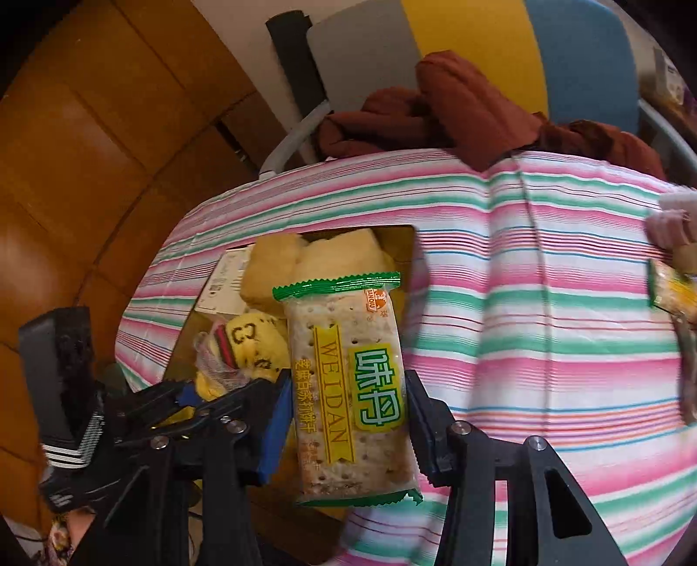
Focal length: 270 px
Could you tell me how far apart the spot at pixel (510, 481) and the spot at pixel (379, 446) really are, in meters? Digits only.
0.054

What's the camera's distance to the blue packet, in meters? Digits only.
no blue packet in this image

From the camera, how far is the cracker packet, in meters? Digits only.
0.107

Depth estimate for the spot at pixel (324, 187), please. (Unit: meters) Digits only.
0.412

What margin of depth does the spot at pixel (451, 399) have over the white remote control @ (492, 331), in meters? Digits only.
not visible

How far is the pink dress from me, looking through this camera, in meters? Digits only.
no pink dress in this image

